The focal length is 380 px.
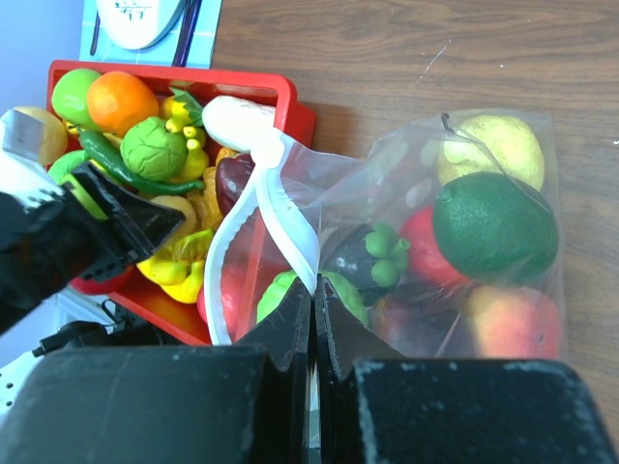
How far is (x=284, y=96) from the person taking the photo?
1.101 feet

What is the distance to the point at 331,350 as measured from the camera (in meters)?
0.080

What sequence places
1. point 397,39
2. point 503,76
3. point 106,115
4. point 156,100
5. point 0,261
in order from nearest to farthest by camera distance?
point 0,261
point 503,76
point 397,39
point 106,115
point 156,100

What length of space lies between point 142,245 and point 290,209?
24.7 cm

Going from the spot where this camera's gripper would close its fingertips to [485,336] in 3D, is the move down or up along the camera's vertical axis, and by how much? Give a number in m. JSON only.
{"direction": "down", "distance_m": 0.051}

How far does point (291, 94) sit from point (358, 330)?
0.286m

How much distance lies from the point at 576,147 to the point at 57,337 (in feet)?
1.835

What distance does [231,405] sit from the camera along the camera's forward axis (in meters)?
0.031

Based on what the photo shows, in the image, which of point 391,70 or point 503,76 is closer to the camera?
point 503,76

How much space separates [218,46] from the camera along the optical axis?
477 mm

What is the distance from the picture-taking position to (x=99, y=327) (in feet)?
1.560

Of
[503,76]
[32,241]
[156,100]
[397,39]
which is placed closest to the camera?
[32,241]

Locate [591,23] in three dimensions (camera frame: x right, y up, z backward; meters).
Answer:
(0.207, 0.162, -0.284)

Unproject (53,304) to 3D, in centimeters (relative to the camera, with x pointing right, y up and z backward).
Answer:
(-49.9, -12.5, -71.2)

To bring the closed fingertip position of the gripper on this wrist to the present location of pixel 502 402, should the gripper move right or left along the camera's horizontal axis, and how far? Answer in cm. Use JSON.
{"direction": "right", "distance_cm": 1.7}

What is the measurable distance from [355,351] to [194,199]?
422 mm

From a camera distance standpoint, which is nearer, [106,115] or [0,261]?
[0,261]

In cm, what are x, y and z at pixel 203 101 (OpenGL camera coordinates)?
(-13.8, 16.6, -45.8)

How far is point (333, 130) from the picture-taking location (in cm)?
40.0

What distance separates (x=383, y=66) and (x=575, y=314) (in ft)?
0.909

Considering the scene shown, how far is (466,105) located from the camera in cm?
33.2

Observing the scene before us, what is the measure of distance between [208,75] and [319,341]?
0.365 meters

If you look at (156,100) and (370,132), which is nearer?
(370,132)

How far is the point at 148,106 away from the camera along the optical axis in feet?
1.438

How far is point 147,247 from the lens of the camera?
1.155 ft

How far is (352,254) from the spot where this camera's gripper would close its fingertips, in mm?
124

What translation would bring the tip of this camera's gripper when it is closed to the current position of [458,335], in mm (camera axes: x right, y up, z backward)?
(104, -53, -125)
